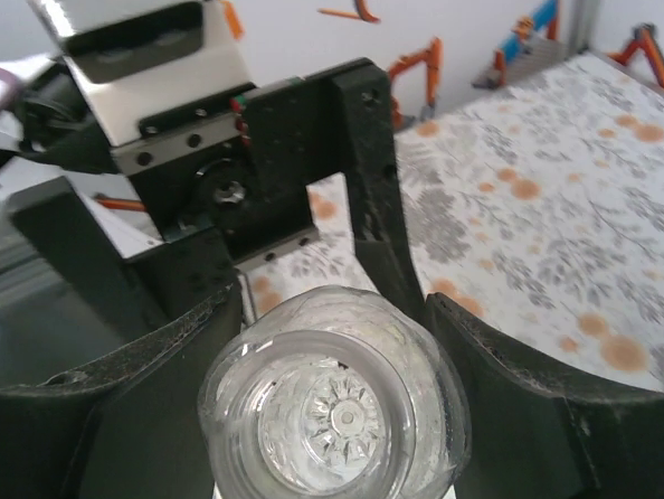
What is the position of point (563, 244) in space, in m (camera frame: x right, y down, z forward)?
(0.301, -0.007, 0.563)

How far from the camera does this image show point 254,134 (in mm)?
175

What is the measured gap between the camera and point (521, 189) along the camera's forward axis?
2.082 feet

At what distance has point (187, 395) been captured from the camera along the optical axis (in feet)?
0.313

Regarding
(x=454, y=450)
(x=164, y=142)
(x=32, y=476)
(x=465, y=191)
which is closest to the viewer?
(x=32, y=476)

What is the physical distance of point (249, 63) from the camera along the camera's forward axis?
678 millimetres

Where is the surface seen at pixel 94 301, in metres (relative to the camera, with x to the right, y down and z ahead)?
(-0.088, 0.019, 0.163)

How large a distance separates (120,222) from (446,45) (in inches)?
24.03

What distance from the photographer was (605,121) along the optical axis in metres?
0.670

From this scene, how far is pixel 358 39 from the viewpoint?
0.706m

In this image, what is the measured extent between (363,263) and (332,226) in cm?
47.0

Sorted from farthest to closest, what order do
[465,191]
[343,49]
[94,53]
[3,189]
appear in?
[343,49]
[465,191]
[3,189]
[94,53]

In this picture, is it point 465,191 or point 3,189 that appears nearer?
point 3,189

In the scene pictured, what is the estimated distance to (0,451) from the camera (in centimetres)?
4.8

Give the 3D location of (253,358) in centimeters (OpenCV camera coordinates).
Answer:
(-1.9, 2.6, 10.5)

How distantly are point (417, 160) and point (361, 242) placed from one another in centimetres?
55.0

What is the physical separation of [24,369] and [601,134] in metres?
0.965

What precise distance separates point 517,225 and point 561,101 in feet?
0.923

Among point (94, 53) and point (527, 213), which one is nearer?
point (94, 53)

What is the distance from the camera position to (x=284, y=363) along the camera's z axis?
0.102m

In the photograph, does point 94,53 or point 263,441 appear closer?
point 263,441

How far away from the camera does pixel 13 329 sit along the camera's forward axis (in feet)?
2.468

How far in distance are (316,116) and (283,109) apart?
0.050ft
